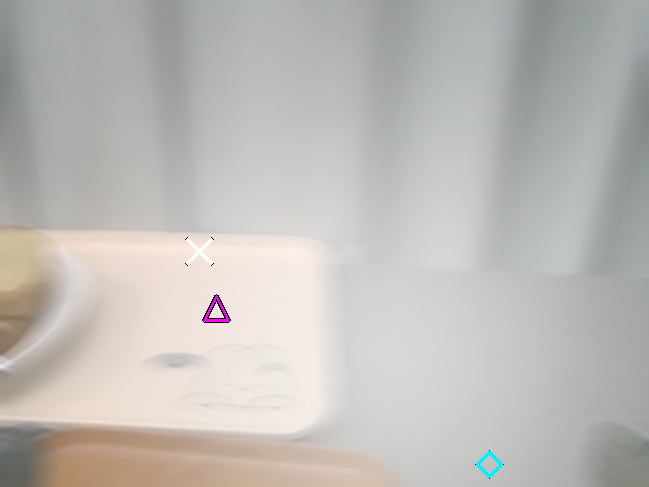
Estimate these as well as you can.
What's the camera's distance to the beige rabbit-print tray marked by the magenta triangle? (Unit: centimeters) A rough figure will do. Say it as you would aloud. fifty-five centimetres
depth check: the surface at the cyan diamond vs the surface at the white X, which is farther the surface at the white X
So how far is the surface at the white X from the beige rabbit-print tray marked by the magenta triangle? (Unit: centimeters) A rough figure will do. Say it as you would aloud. ten centimetres
